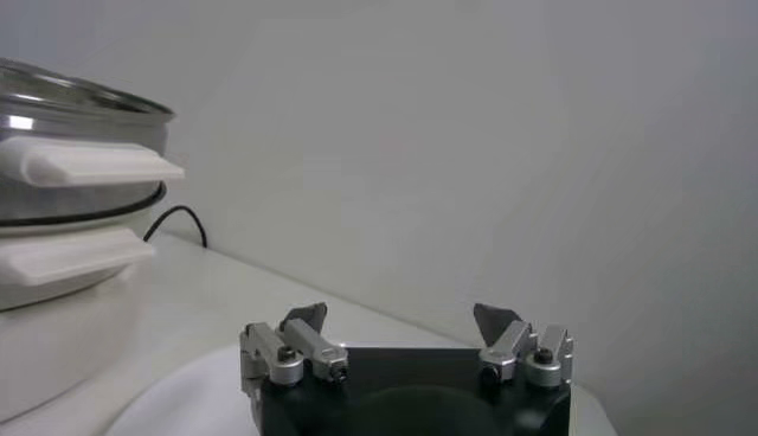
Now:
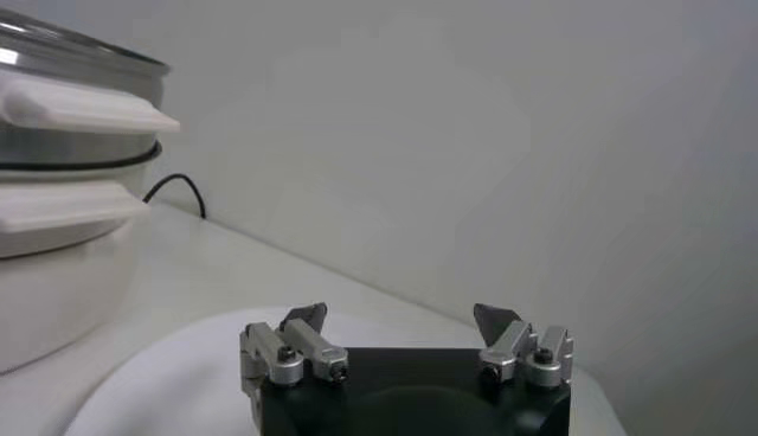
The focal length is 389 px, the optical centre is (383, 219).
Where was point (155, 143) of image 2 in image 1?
[160, 185]
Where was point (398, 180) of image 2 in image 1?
[394, 206]
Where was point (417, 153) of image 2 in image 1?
[411, 179]
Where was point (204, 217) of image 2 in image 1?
[206, 246]
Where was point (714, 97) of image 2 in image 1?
[692, 118]
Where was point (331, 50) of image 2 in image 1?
[324, 83]
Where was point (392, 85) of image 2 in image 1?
[385, 115]
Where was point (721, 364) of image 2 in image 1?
[718, 375]
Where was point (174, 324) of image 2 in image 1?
[180, 358]
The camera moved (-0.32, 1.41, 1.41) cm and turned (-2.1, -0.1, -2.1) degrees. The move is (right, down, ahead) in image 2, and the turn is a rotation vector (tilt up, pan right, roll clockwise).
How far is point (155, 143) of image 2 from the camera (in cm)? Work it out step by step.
In image 1: (160, 185)
Lens distortion: small
Without the rotation = (160, 185) rotated by (2.1, 0.1, 2.1) degrees = (162, 162)
Parallax in y = 162 - 143 = 19 px
Pixels from centre = 162 - 219 = -57 px
Depth = (focal length · move down - pixels from centre · move ahead) / parallax = (389 · 1.41 - (-57) · 1.41) / 19 = (548.49 - (-80.37)) / 19 = 628.86 / 19 = 33.1 cm
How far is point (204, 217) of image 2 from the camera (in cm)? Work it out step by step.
In image 1: (206, 246)
Lens distortion: small
Without the rotation = (206, 246) rotated by (2.1, 0.1, 2.1) degrees = (206, 225)
Parallax in y = 225 - 217 = 8 px, too small to triangulate
Depth ≈ 61.0 cm
